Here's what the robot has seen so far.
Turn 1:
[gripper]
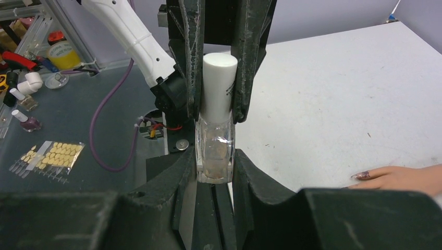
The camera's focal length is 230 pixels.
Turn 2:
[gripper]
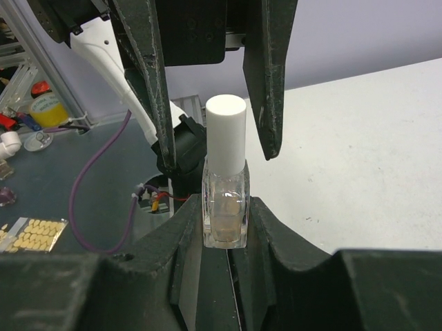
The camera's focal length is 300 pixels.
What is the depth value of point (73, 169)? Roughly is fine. around 67cm
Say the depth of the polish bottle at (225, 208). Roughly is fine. around 12cm
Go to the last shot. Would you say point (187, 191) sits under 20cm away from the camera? no
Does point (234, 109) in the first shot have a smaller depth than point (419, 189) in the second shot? yes
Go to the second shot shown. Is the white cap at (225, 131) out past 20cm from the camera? no
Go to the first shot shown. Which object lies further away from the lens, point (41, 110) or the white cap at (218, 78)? point (41, 110)
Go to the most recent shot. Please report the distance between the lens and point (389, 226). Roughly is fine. around 47cm
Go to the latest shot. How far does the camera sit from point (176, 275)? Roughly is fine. around 7cm
